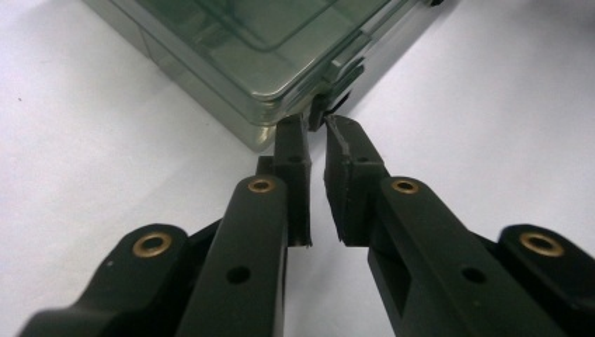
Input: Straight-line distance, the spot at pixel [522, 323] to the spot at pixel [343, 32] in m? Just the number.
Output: 0.088
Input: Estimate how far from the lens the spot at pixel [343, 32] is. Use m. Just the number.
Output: 0.098
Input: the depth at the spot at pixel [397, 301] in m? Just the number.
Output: 0.069
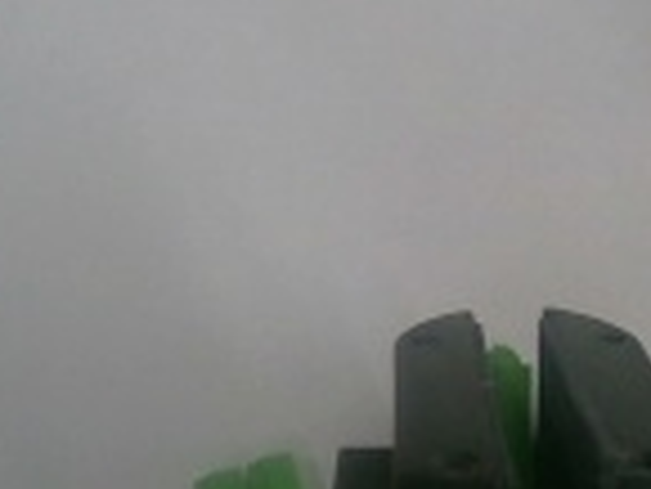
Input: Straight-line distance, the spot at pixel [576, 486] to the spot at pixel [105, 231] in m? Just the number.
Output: 0.097
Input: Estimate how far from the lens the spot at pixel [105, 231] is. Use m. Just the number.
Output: 0.156
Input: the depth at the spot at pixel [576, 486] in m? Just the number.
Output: 0.079
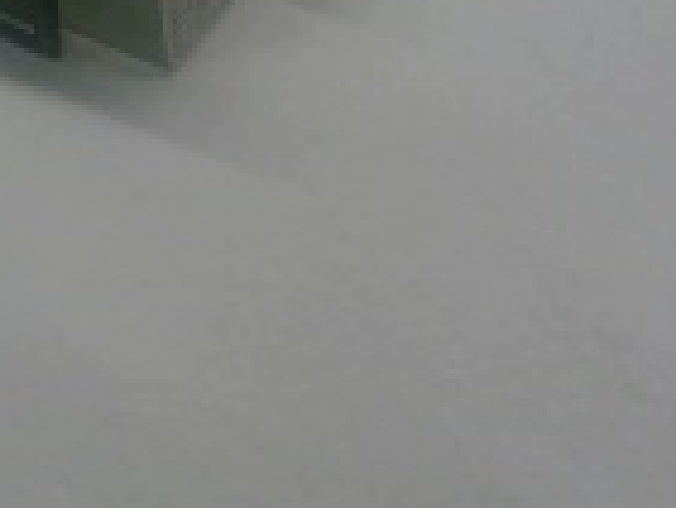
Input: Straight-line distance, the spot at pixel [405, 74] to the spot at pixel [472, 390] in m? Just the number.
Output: 0.078
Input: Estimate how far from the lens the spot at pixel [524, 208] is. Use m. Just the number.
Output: 0.219
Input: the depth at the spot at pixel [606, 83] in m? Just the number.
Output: 0.238
